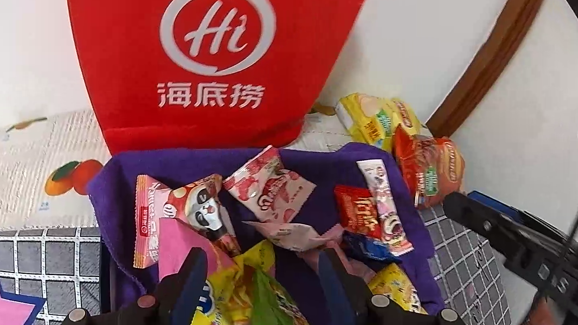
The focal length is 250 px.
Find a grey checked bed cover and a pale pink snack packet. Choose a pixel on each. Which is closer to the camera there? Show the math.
Grey checked bed cover: pixel (467, 278), depth ≈ 27.3 cm
Pale pink snack packet: pixel (274, 192), depth ≈ 24.4 cm
Comparison: 24.4 < 27.3
Answer: pale pink snack packet
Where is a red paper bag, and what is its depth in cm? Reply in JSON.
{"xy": [212, 23], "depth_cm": 14.5}
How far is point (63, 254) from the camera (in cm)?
17.6
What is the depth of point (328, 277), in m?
0.099
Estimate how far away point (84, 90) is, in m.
0.255
